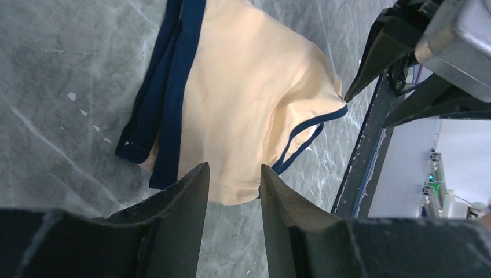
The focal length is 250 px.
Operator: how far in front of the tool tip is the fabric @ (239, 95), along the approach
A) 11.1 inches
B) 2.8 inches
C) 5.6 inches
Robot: B
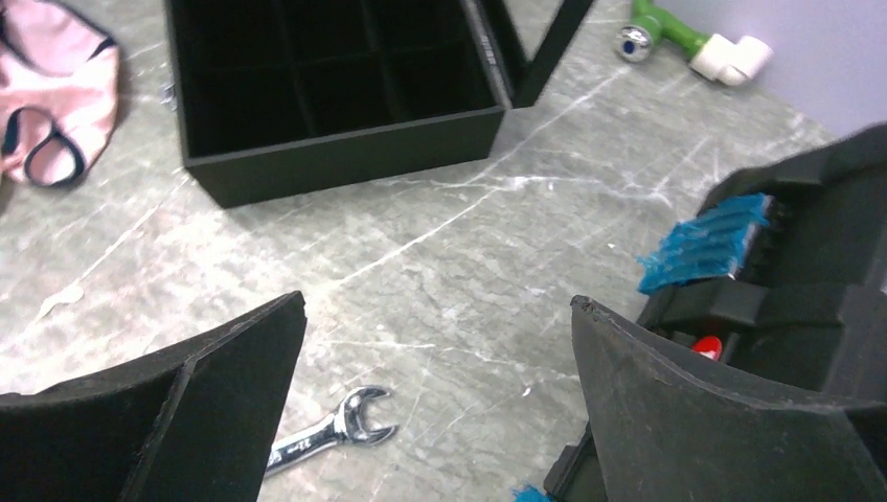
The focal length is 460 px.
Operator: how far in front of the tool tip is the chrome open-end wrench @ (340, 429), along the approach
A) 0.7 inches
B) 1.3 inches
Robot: B
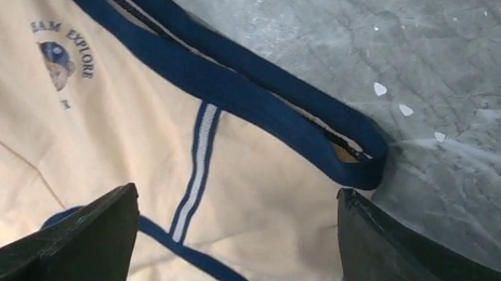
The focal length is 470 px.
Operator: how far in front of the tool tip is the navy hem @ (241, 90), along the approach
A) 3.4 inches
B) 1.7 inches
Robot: B
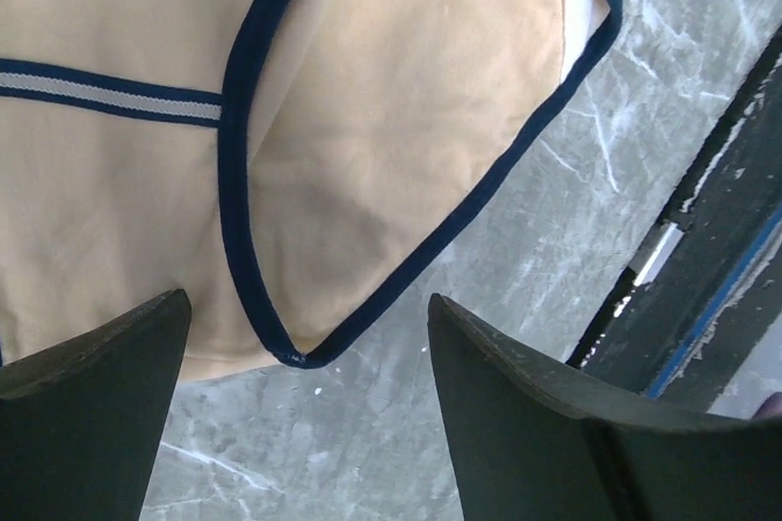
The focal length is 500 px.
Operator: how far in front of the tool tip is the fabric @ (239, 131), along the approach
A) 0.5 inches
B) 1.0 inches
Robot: B
